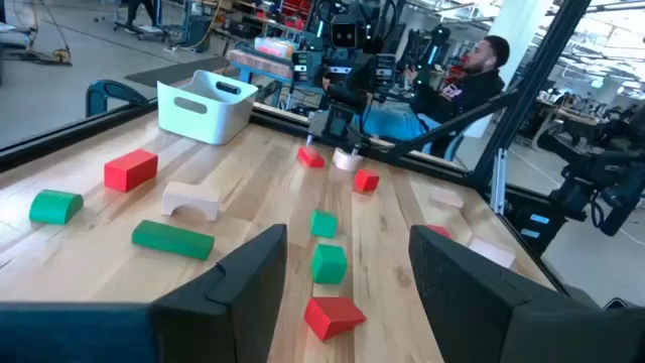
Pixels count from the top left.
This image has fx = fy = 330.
Q: If this photo were flipped top-to-bottom, on which side would the red block at column 131, row 169 appear, left or right?
A: left
Q: To make space for a caption beside the red block at column 131, row 169, away from the green cube at column 330, row 260, should the image be padded on the left or right edge?
A: left
Q: With x increasing toward the image's left edge, which of the green bar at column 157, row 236 or the green cube at column 330, row 260 has the larger x?
A: the green bar
Q: Coming at the green bar from the side opposite the gripper: is that from the left or right in the image?
A: left
Q: Plotting raw top-origin pixel (x, y) centers on a standard y-up chart, which point sits nearer the chart's top, the red block at column 131, row 169 or the green bar?
A: the green bar
Q: If objects in the photo were listed from top to bottom, which of the green bar or the red block at column 131, row 169 would come later?
A: the green bar
